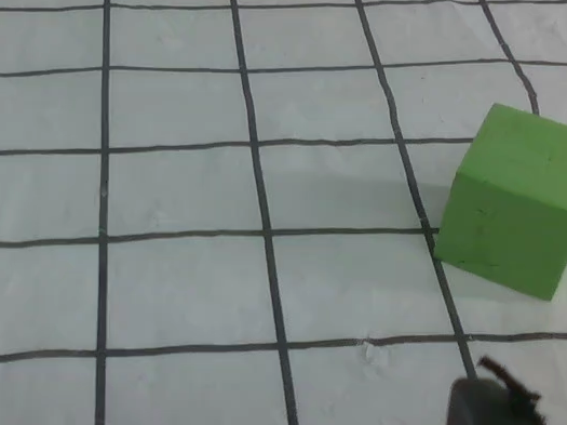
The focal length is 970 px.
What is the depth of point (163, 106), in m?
0.366
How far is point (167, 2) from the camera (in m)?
0.417
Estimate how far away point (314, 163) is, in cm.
34.6
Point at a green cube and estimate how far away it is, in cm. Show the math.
Position in the image: (523, 201)
Edge pixels: (490, 280), (550, 119)
Size in the image = sqrt((550 - 490)^2 + (280 - 119)^2) = 172 px
True size: about 5.2 cm
Distance from the camera = focal length * true size / size in the image = 970 * 5.2 / 172 = 29.3 cm
